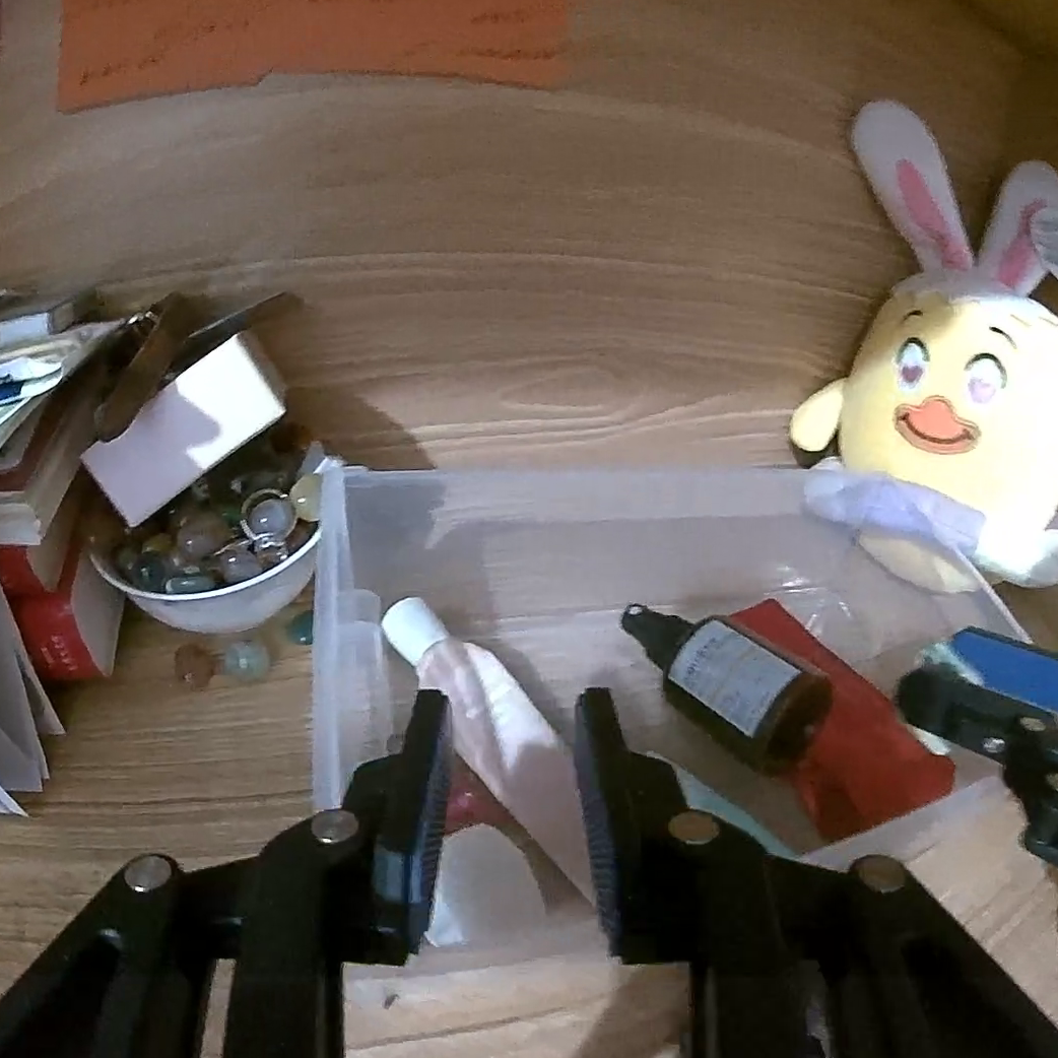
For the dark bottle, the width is 4 centimetres.
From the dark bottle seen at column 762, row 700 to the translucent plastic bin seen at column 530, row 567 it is 11 centimetres.
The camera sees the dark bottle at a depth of 19 centimetres.
